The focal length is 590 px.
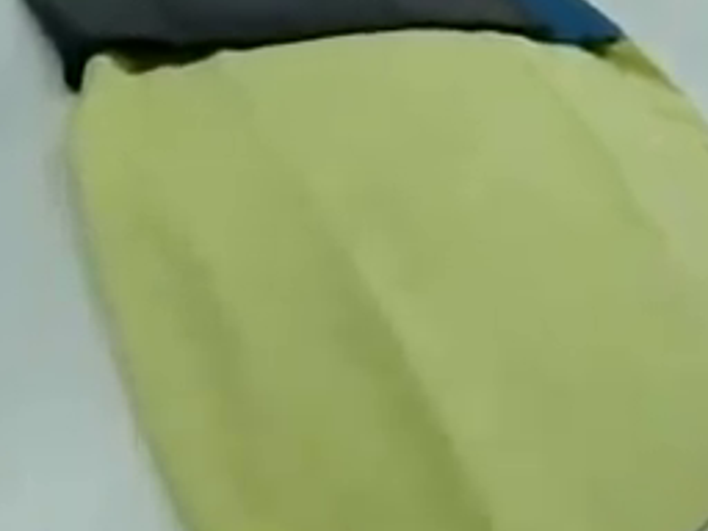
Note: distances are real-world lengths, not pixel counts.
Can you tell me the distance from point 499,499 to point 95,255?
0.444ft

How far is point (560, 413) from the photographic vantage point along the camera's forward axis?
164mm

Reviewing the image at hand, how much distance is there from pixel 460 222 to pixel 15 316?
5.82 inches

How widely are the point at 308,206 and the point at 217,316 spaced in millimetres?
53

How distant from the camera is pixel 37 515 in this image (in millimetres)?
115

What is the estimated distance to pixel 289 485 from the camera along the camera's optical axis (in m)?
0.133

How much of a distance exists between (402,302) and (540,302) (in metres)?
0.050

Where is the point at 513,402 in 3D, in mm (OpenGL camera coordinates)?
(47, -38, -163)

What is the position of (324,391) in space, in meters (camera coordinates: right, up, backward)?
(-0.008, -0.033, -0.152)

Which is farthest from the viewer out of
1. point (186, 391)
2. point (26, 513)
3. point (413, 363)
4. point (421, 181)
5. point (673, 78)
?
point (673, 78)

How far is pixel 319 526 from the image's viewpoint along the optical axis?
0.422 feet

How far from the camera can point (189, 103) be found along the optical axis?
217mm

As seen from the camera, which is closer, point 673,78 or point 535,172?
point 535,172

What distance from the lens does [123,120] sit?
0.202 metres

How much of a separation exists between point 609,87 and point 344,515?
0.296 m

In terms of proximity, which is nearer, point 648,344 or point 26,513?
point 26,513

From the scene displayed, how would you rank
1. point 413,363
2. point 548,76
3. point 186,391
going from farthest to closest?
point 548,76, point 413,363, point 186,391

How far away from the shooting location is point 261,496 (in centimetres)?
13.0

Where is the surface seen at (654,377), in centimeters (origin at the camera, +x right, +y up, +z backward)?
(10.5, -3.4, -18.3)

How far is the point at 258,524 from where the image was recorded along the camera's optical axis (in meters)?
0.126

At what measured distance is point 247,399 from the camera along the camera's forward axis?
0.145 meters

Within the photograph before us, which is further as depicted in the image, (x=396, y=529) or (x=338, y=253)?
(x=338, y=253)

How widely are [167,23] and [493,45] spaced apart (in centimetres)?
17.2
